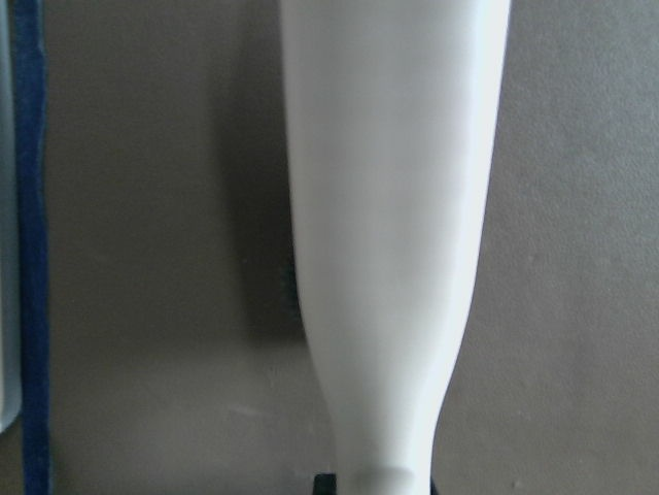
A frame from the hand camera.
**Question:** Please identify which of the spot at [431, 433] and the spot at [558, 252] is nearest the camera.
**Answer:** the spot at [431, 433]

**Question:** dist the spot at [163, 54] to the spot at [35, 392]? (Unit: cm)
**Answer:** 12.2 cm

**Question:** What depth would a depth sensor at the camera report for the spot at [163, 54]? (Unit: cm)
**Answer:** 14.7 cm

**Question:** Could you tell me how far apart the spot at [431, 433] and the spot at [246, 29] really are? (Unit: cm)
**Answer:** 12.5 cm

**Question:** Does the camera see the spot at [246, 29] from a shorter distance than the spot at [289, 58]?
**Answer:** no

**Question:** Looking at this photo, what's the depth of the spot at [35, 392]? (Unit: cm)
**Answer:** 16.4 cm

